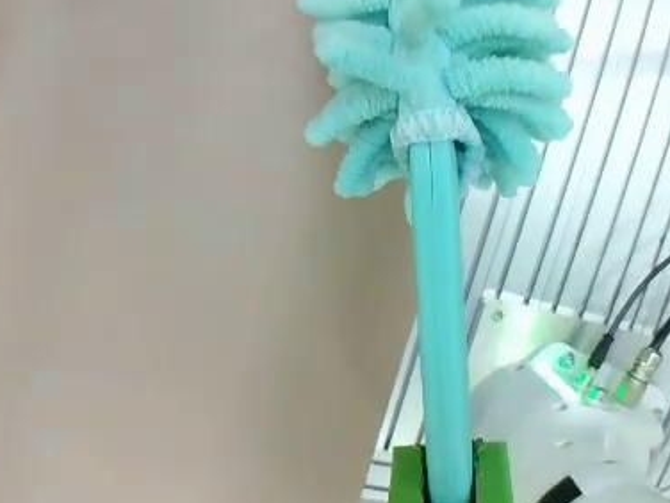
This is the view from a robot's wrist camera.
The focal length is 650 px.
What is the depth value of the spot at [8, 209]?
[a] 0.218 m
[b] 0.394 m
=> [b]
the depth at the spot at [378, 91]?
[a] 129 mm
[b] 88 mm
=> [a]
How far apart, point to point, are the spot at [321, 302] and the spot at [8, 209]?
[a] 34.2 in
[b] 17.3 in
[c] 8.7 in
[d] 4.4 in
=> [c]
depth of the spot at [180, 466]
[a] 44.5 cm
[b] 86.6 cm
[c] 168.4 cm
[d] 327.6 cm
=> [a]
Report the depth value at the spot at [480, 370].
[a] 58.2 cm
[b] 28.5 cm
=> [a]
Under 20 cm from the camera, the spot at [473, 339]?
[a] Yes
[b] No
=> [b]
